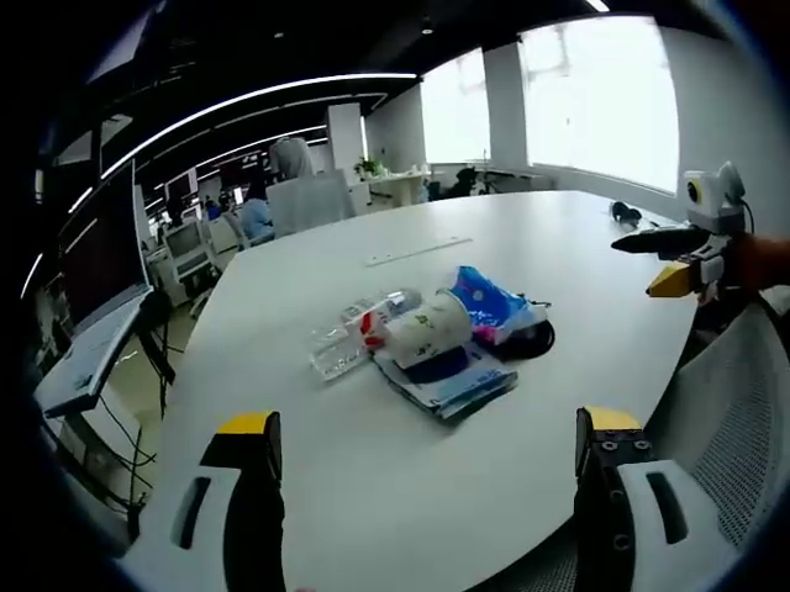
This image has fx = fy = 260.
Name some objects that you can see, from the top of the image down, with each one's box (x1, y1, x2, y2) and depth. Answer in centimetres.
green potted plant: [354, 157, 381, 180]; 332.5 cm
grey mesh chair: [267, 170, 354, 237]; 117.6 cm
white plastic strip: [365, 236, 473, 268]; 60.9 cm
blue plastic packet: [449, 266, 533, 345]; 32.8 cm
clear plastic bottle: [310, 289, 422, 381]; 31.4 cm
white paper cup: [384, 290, 472, 369]; 26.9 cm

